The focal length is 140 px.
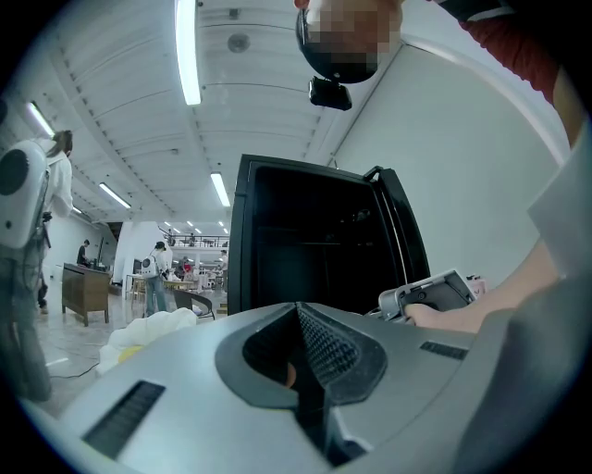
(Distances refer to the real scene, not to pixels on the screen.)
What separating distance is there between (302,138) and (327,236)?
97.20 inches

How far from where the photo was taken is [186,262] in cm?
408.9

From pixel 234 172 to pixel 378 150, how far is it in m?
2.889

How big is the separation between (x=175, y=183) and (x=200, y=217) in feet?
4.467

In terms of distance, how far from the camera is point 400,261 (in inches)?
11.07

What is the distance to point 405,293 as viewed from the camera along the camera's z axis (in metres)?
0.135

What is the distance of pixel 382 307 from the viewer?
144mm

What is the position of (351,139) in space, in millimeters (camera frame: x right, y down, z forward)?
(819, -1418, 1739)

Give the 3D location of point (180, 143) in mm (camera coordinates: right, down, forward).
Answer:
(-2099, -1684, 1825)

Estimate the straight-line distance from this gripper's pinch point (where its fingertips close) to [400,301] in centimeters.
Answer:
11.8

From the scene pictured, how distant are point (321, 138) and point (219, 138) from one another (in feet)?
5.850

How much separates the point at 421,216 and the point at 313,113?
6.913 feet

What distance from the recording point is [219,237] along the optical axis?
4148 millimetres

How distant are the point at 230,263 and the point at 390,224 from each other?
1.205 feet

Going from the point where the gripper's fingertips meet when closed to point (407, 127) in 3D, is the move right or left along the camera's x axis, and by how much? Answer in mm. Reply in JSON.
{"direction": "right", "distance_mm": 1054}

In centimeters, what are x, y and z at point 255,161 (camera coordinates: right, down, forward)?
(-8.9, -16.5, 28.4)

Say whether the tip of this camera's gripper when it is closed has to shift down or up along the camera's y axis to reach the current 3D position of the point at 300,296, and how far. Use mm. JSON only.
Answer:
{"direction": "down", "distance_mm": 189}

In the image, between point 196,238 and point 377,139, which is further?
point 196,238

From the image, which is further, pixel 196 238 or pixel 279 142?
pixel 196 238

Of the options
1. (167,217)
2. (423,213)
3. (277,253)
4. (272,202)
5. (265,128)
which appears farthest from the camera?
(167,217)

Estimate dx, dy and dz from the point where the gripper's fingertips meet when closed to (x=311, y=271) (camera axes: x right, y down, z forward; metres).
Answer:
(0.056, 0.099, 0.452)

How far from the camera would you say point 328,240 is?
20.71 inches

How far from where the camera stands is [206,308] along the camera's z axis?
1.629 meters

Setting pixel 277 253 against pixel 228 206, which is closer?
pixel 277 253

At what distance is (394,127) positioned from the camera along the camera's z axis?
1.040 metres

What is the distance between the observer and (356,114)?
148.2cm

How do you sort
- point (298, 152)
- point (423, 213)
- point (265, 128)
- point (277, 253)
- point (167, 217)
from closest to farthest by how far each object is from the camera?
point (277, 253) → point (423, 213) → point (265, 128) → point (298, 152) → point (167, 217)
